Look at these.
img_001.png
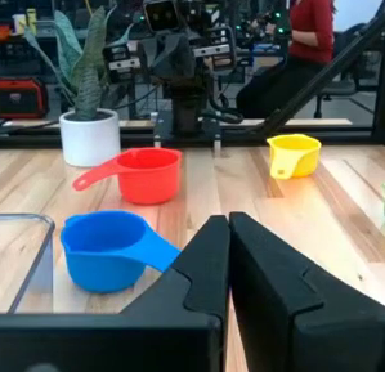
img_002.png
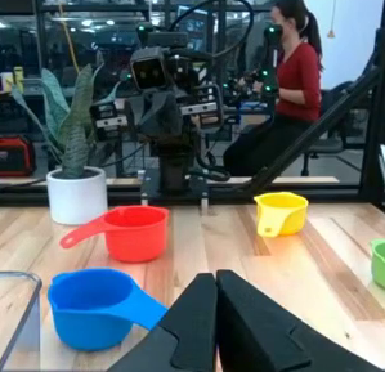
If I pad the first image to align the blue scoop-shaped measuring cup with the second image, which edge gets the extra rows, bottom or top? top
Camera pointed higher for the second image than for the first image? yes
